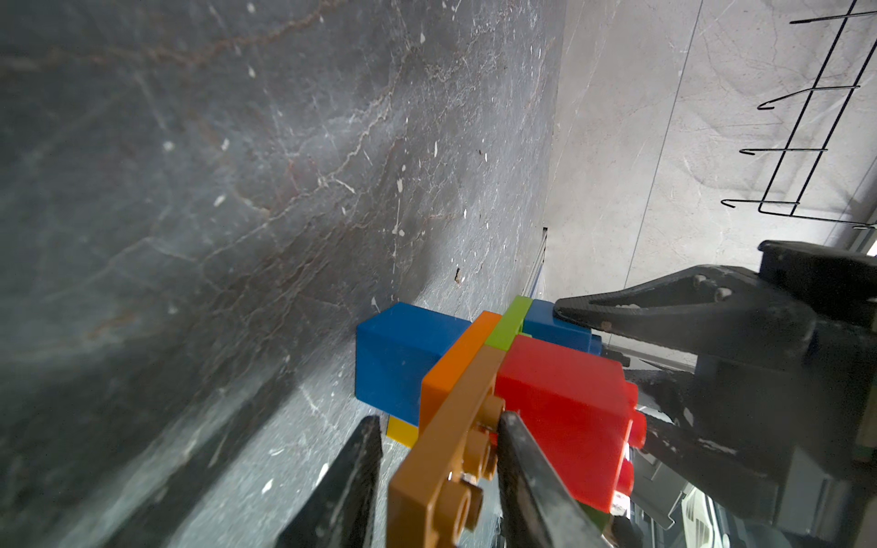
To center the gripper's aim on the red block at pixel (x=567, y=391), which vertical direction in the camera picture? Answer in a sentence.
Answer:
For the fingers to point right at the red block at pixel (x=567, y=391), the wrist-cam view says move up.
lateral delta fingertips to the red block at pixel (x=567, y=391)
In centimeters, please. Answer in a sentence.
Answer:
The lateral offset of the red block at pixel (x=567, y=391) from the gripper fingertips is 3.9 centimetres to the right.
